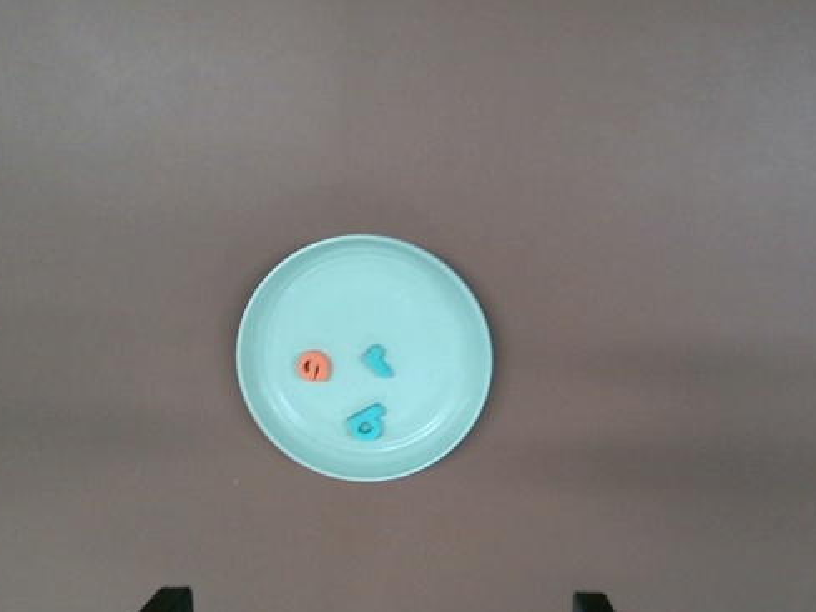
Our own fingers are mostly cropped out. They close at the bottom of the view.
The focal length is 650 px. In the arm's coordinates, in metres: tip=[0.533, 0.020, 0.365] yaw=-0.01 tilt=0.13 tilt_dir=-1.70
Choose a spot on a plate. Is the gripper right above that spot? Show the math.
Plate: pixel (366, 353)
Where the gripper would land: (419, 334)
Gap right in the image ≈ -0.043 m
Gap up in the image ≈ -0.014 m
Image right, in the arm's axes = (cos(yaw), sin(yaw)) = (cos(-0.01), sin(-0.01)) = (1.000, -0.010)
Image up, in the arm's axes = (-sin(yaw), cos(yaw)) = (0.010, 1.000)
Move = gap right × image right + gap up × image up = -0.043 × (1.000, -0.010) + (-0.014) × (0.010, 1.000) = (-0.043, -0.014) m
Target = tip + move = (0.533, 0.020) + (-0.043, -0.014) = (0.490, 0.006) m
Distance to move = √((-0.043)² + (-0.014)²) = 0.045 m
Lined up (within 0.02 m)? 0.045 ≥ 0.02, so no
